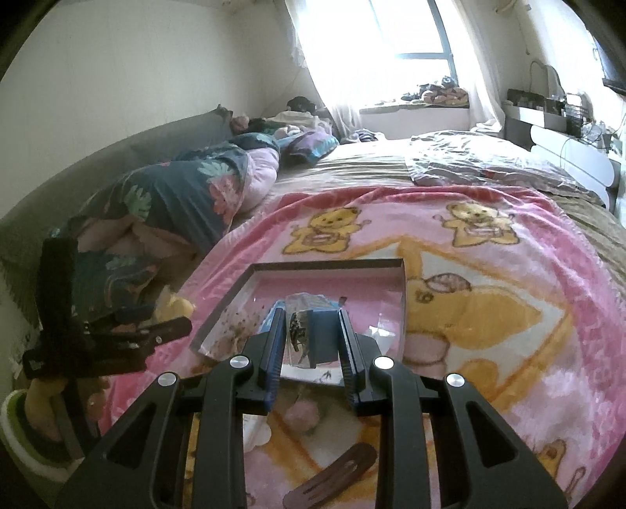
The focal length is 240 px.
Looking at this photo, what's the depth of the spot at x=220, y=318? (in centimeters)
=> 39.1 cm
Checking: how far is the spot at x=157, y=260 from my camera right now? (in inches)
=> 22.6 in
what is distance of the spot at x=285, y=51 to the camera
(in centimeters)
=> 205.2 cm
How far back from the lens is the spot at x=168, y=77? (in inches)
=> 53.2 in
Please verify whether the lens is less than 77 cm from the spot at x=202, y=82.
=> nope
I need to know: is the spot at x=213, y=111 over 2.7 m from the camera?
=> nope
